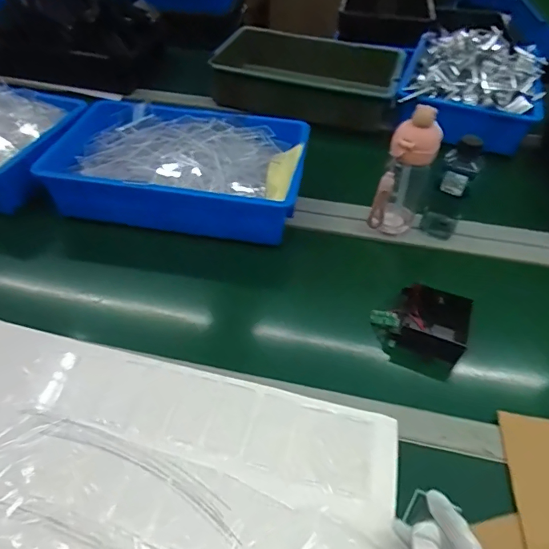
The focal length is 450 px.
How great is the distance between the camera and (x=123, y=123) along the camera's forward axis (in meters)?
0.885

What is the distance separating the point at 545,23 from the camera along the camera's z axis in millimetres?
1425

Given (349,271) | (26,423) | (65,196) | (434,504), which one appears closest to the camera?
(434,504)

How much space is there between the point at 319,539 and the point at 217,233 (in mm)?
467

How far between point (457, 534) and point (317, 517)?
0.411ft

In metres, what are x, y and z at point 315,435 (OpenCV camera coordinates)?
(0.046, 0.180, 0.515)

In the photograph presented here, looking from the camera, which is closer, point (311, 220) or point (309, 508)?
point (309, 508)

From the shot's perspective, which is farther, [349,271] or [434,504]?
[349,271]

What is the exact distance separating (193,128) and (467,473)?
69.2 cm

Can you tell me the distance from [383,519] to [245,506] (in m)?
0.135

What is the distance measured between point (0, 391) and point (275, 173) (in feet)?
1.691

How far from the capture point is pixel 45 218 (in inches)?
32.05

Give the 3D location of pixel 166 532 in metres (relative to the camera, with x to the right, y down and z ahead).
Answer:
(-0.106, 0.252, 0.444)

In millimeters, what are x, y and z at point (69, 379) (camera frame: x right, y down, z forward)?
(-253, 129, 547)

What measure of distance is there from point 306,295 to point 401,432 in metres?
0.391

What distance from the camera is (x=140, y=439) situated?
0.502m

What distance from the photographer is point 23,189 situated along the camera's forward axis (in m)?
0.759

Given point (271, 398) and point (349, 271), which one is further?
point (349, 271)

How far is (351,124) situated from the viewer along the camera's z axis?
1095 millimetres

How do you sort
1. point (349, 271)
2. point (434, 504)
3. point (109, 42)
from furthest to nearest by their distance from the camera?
point (109, 42) → point (349, 271) → point (434, 504)

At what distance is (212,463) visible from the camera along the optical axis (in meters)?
0.491

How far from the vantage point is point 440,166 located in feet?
2.285

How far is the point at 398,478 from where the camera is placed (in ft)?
1.620
